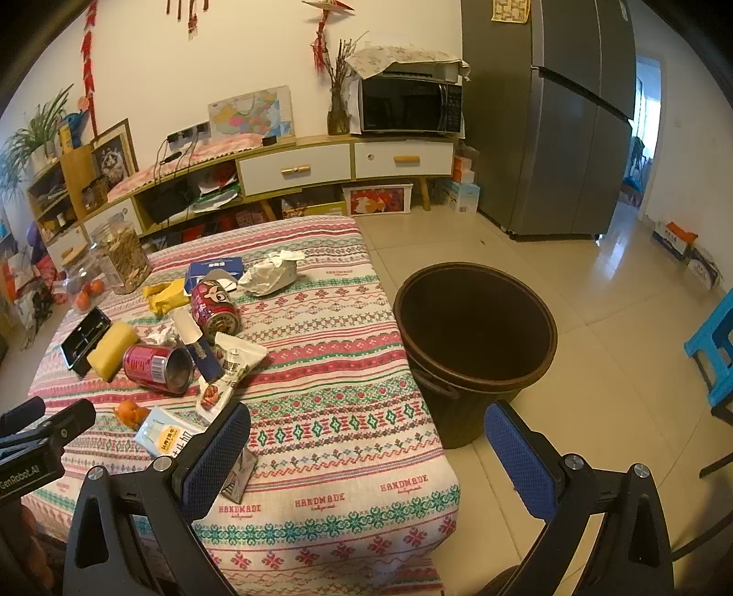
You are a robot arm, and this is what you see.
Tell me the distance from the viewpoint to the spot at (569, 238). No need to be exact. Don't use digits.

one hundred twenty-one centimetres

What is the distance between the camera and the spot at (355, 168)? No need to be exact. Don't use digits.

one hundred eight centimetres

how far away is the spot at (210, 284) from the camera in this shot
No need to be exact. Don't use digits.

thirty-three centimetres

